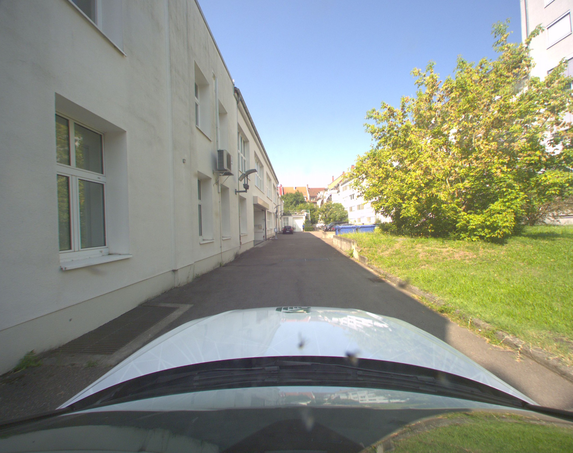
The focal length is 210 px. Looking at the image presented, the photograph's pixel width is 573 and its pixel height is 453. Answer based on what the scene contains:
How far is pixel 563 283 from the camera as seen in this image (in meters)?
4.25

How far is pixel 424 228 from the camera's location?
33.6ft

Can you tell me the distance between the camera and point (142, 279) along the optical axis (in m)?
4.26

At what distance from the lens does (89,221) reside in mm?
3945

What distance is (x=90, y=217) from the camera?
4000 millimetres

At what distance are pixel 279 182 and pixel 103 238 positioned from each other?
32.3 m

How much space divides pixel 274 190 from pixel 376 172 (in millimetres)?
23130

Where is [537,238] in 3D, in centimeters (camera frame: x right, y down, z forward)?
(856, 47, 744)

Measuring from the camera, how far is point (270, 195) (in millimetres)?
28145

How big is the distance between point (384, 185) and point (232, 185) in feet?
25.0

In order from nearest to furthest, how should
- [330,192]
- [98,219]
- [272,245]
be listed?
[98,219], [272,245], [330,192]

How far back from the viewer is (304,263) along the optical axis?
29.0 feet

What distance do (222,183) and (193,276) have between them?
14.0 feet

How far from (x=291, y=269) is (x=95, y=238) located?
5314 mm

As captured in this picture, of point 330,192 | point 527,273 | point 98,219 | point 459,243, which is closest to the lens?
point 98,219

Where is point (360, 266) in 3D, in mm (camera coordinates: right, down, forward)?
(2591, 1517, 7938)

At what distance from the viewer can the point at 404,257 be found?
24.7ft

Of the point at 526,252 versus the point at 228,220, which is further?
the point at 228,220

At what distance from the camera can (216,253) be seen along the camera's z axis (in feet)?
26.8

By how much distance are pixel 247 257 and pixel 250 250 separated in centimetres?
257

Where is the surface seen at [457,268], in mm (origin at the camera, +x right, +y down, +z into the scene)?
(4541, 1168, 5845)

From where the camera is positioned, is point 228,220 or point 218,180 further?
point 228,220

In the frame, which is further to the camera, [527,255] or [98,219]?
[527,255]
